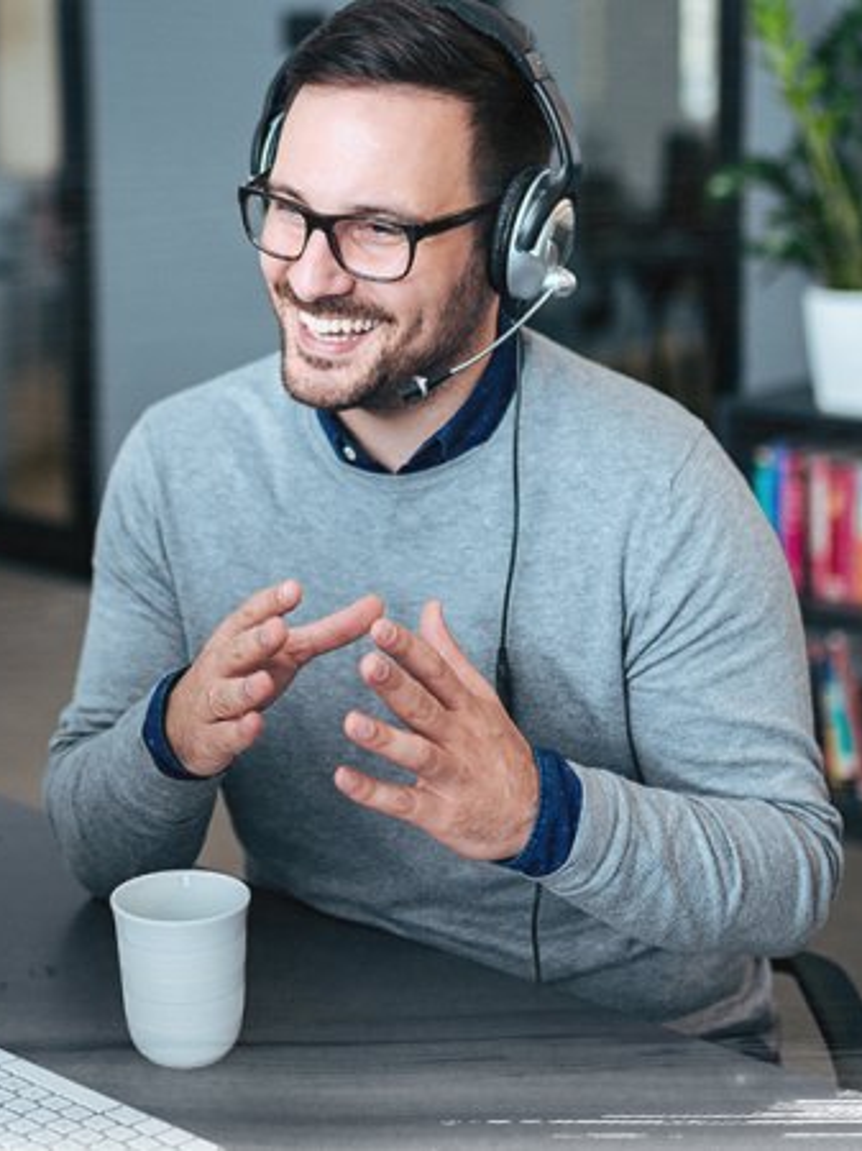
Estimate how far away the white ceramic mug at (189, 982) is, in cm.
184.4
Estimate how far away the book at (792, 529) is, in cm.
458.2
